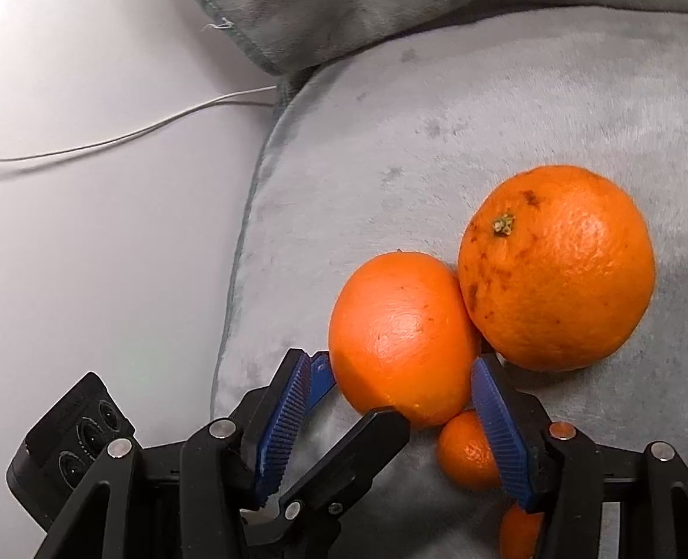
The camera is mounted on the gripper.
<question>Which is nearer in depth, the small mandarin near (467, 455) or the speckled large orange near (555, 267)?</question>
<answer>the speckled large orange</answer>
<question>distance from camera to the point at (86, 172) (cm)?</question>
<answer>21.5cm</answer>
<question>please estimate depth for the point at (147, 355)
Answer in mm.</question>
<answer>270mm</answer>
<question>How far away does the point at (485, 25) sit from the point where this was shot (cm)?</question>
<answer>16.5cm</answer>
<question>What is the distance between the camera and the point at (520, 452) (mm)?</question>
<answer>67mm</answer>
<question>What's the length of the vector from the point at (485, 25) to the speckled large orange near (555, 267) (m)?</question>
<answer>0.171m</answer>
